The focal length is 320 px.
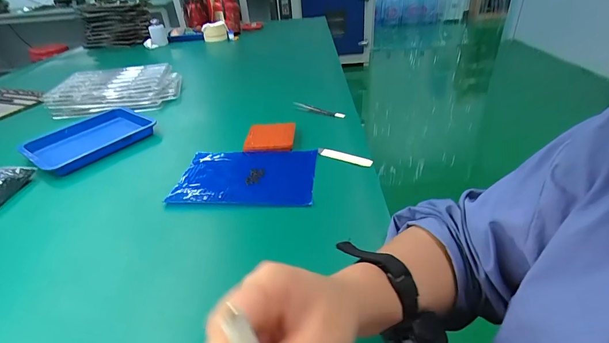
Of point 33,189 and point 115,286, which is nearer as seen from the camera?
point 115,286

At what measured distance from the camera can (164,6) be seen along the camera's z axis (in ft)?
7.678

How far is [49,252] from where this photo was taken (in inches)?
16.35

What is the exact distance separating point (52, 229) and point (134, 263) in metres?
0.162

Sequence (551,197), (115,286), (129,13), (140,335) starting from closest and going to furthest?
(551,197)
(140,335)
(115,286)
(129,13)

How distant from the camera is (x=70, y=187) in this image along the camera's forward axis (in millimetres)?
533

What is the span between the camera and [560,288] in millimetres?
209

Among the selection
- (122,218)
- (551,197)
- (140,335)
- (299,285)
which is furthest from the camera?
(122,218)

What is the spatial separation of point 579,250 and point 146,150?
680 mm

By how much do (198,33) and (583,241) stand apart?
1.478 meters

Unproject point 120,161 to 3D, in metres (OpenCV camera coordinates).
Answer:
(-0.346, -0.019, 0.607)

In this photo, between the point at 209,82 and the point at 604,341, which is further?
the point at 209,82

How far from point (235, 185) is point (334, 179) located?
0.520ft

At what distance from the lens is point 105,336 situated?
31.7 centimetres

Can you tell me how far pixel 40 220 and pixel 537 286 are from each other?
1.973ft

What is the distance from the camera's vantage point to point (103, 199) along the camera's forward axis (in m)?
0.505

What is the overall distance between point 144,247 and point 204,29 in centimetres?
119.2

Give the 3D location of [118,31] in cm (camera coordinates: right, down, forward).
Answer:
(-77.0, -57.7, 134.0)

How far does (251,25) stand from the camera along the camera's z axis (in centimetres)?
145.1

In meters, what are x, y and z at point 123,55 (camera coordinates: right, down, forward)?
(-0.763, -0.489, 1.366)

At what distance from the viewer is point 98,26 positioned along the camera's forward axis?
1.338 meters

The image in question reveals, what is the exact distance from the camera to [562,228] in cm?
21.7
